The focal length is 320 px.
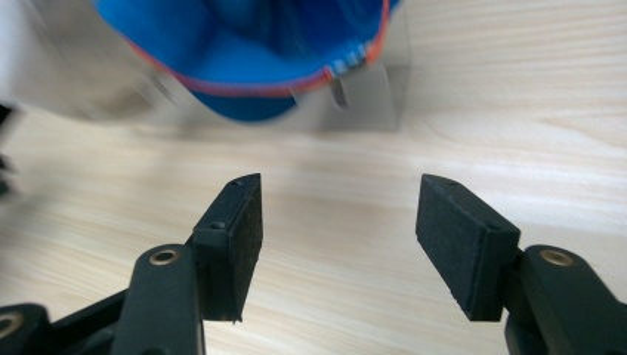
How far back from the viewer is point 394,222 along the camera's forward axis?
20.5cm

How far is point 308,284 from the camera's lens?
0.677 ft

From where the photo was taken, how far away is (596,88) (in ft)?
0.65

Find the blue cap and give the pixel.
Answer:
(252, 51)

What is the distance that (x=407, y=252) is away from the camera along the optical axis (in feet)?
0.64

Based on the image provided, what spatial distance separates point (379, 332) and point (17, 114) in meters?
0.57

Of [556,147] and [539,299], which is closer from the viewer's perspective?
[539,299]

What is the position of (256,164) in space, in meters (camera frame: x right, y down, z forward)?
(-0.046, -0.010, 0.264)

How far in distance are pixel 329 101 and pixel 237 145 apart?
8.9 centimetres

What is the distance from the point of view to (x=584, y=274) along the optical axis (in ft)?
0.20

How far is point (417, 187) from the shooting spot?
21.0cm

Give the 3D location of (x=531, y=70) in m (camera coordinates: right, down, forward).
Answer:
(0.150, -0.073, 0.218)

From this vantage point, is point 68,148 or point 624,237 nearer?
point 624,237

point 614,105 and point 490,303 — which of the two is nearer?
point 490,303

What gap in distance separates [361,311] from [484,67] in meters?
0.19

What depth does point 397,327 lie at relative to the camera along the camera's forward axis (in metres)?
0.18

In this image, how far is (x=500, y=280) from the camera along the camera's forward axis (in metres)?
0.07

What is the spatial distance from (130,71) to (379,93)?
0.579ft
